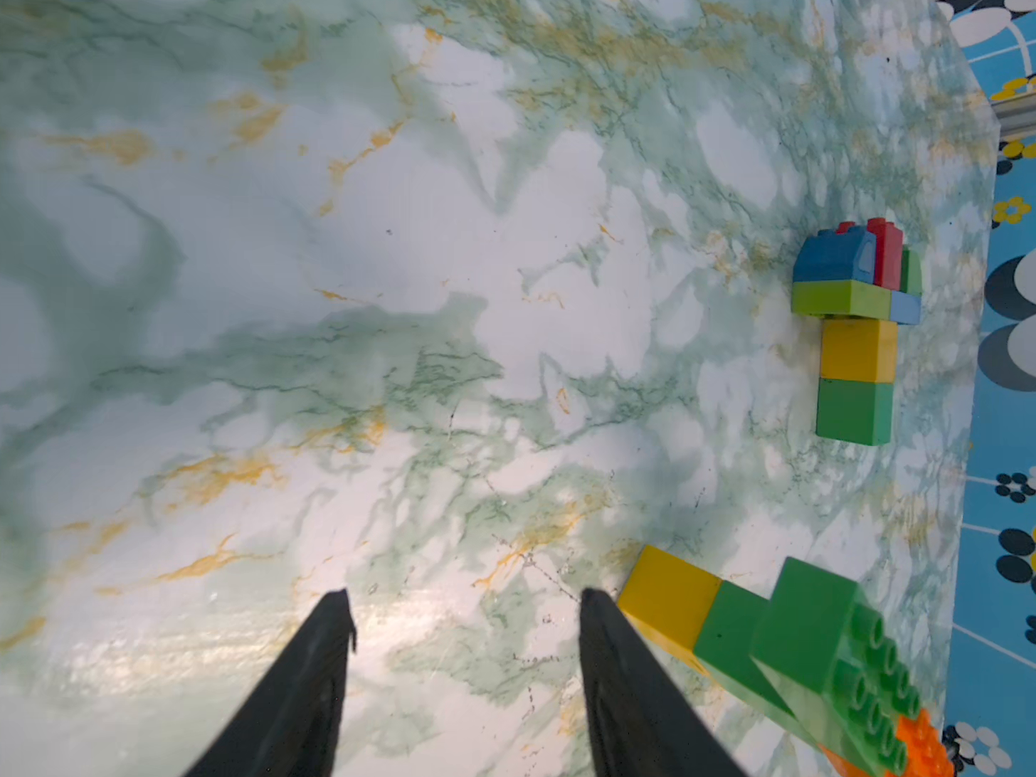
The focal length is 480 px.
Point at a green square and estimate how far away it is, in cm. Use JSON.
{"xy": [854, 403], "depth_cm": 31.7}
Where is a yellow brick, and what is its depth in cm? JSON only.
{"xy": [858, 344], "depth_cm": 31.7}
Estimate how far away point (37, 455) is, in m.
0.112
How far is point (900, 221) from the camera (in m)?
0.408
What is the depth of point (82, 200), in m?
0.115
